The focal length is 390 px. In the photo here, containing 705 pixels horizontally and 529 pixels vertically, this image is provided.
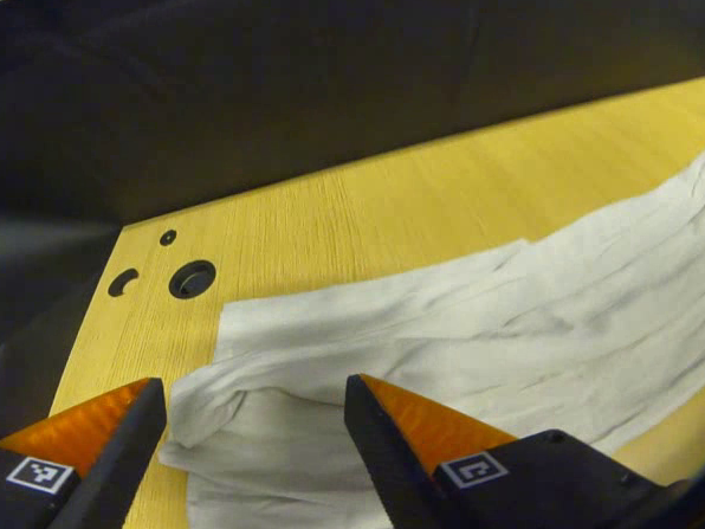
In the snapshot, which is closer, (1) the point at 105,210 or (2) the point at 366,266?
(2) the point at 366,266

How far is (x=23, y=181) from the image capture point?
0.292m

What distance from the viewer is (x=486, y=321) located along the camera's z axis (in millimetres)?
258

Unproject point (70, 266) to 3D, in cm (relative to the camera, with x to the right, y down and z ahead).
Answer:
(-39.0, 1.7, 42.5)

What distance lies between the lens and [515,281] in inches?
10.91

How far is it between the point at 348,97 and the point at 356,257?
0.552 feet

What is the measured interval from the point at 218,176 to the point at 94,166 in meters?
0.141

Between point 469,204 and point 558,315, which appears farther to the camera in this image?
point 469,204

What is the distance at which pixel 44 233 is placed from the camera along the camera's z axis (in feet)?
1.236

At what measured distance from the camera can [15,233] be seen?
1.140ft

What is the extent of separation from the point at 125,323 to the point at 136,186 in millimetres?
178

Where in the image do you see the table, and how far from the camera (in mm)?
(394, 195), 392 mm

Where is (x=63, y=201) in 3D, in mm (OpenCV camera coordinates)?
(-339, -77, 347)

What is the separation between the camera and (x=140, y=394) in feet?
0.404

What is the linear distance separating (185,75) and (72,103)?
111mm

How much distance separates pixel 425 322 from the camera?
27.1cm

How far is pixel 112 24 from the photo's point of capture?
0.186 meters
